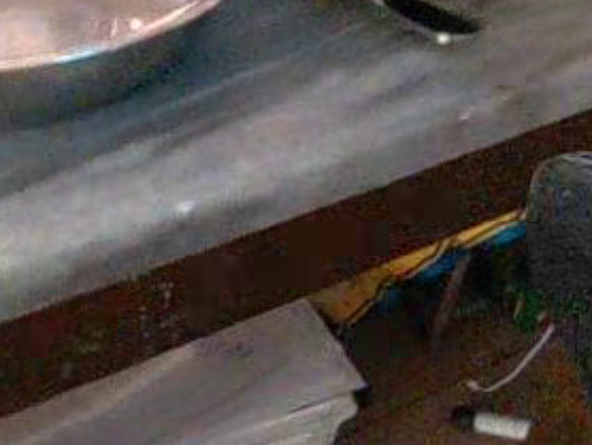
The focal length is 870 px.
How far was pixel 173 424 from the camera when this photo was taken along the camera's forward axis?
28.85 inches

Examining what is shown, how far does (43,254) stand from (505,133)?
141mm

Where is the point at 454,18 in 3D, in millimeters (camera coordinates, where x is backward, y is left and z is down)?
(-282, -51, -67)

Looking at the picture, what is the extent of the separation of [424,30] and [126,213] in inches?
4.78

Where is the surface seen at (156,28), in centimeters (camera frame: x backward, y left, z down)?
(-21.2, 3.5, -4.9)

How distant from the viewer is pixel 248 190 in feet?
0.724

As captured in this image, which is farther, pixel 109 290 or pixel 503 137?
pixel 503 137

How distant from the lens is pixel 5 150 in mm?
220

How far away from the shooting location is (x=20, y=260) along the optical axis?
19.4 centimetres

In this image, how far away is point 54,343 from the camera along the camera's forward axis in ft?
0.691

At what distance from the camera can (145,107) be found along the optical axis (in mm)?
240

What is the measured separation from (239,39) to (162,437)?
519mm

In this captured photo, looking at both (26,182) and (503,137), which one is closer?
(26,182)

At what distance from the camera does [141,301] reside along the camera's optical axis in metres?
0.218

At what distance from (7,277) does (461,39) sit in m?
0.161

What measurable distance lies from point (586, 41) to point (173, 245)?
0.507 feet

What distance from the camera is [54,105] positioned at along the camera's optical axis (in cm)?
22.2

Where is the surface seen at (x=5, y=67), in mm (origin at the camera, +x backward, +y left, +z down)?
(-196, 69, -37)

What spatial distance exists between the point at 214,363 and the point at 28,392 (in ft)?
1.856

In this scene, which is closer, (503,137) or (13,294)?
(13,294)

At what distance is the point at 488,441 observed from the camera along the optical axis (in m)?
1.061
